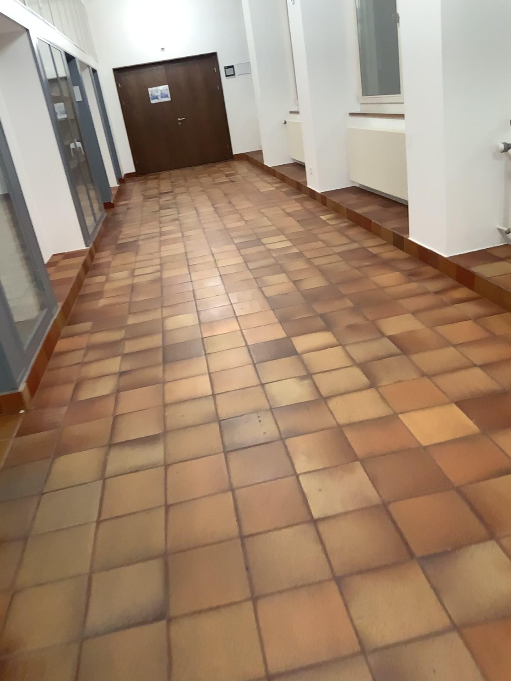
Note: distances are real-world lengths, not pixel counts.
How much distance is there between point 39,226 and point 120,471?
323 centimetres

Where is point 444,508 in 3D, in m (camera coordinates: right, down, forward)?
(0.62, 0.57, 1.85)

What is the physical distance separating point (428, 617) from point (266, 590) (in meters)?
0.45

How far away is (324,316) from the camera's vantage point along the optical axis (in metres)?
3.49

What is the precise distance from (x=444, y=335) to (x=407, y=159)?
5.53 feet

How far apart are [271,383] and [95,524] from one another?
1104 mm

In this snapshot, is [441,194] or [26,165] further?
[26,165]

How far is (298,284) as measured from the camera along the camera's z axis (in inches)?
162

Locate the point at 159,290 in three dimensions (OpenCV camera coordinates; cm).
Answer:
(-75, -34, 446)

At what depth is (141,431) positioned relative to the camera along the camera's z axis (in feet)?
8.46

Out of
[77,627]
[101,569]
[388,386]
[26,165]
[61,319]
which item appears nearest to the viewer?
[77,627]

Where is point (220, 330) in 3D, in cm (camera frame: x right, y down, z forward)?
(-21, -2, 355)

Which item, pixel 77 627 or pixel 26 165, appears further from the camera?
pixel 26 165

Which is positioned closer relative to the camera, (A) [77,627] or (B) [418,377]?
(A) [77,627]

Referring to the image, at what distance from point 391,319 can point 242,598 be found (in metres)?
2.04

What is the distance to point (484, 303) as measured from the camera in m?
3.30

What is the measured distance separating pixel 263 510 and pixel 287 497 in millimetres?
103

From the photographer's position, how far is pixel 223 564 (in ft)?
5.81

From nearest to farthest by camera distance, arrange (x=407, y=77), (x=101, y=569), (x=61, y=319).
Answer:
(x=101, y=569) → (x=407, y=77) → (x=61, y=319)

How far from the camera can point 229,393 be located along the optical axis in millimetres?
2779

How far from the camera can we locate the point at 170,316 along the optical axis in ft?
12.8

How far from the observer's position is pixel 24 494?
228 centimetres

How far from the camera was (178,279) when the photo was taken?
4.64 m
